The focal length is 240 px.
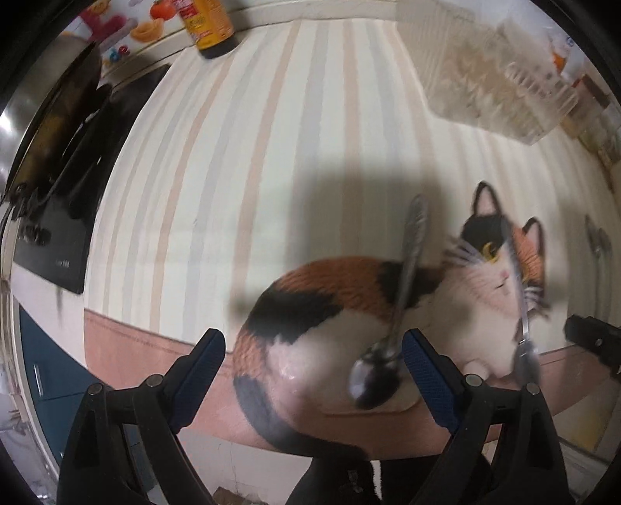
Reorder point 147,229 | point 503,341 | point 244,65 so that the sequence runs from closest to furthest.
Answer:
point 503,341, point 147,229, point 244,65

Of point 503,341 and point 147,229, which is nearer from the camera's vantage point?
point 503,341

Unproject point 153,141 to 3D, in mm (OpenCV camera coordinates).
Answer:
(-189, -147, 210)

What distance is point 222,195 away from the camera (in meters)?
0.18

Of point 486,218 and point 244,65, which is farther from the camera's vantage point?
point 244,65

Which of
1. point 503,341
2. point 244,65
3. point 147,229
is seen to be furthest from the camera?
point 244,65

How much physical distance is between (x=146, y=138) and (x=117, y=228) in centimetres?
12.0

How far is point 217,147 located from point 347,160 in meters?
0.12

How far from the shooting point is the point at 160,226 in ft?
0.61

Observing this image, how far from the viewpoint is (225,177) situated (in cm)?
18.6

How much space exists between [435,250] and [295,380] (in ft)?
0.45

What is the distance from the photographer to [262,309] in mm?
164

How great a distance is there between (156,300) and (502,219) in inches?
12.15

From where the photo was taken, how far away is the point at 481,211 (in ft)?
0.52

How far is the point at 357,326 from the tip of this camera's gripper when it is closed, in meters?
0.04

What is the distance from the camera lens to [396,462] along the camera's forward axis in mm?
133

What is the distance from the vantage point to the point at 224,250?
0.17m

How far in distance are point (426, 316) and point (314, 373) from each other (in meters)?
0.09

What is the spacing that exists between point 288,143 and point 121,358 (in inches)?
10.41

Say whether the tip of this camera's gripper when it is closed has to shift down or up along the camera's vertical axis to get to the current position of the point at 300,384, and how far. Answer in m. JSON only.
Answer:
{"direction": "down", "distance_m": 0.049}

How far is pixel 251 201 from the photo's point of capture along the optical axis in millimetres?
179

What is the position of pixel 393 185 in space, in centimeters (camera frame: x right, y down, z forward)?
(6.2, -6.0, 16.9)

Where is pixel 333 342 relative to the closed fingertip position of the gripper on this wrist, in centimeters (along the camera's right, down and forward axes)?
(1.4, 1.7, 2.4)

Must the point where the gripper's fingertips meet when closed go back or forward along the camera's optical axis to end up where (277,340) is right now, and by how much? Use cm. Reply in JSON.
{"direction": "forward", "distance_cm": 2.8}

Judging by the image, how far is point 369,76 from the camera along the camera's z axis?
0.19m

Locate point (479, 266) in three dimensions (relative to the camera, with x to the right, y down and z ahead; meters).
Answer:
(0.129, 0.001, 0.151)

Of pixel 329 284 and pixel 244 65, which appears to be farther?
pixel 244 65
